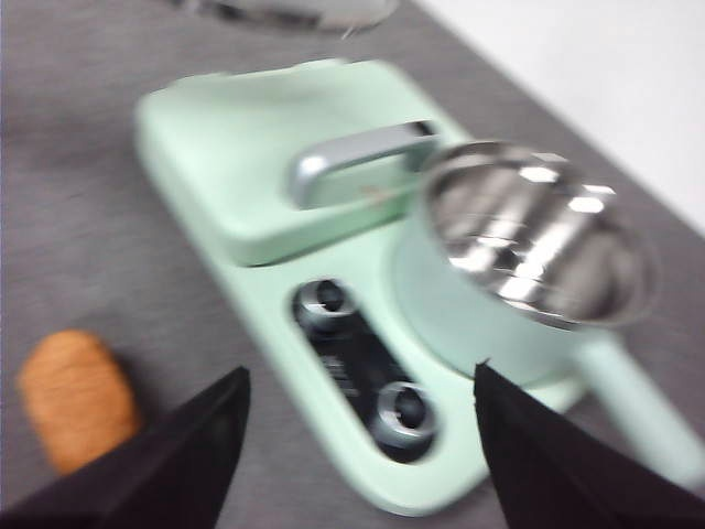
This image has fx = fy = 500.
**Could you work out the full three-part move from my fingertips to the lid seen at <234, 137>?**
left 96 millimetres, up 25 millimetres, forward 277 millimetres

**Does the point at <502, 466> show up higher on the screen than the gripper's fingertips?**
no

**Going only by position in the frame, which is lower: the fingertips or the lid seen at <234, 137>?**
the fingertips

